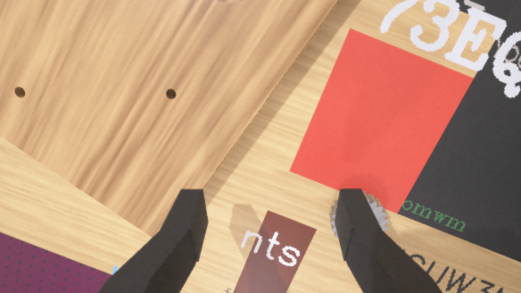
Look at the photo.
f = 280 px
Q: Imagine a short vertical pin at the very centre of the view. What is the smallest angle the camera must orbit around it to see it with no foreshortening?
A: About 72 deg
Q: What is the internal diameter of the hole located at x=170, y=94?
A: About 0.2 inches
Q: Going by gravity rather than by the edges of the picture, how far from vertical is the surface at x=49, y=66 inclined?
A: About 90 deg
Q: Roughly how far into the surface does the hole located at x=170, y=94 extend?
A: About 0.3 inches
